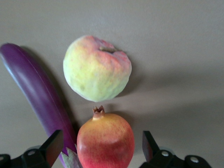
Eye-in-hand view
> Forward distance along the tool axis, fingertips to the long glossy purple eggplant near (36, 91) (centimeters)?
about 3.5 centimeters
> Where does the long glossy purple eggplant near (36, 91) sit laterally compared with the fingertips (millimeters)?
left by 97 millimeters
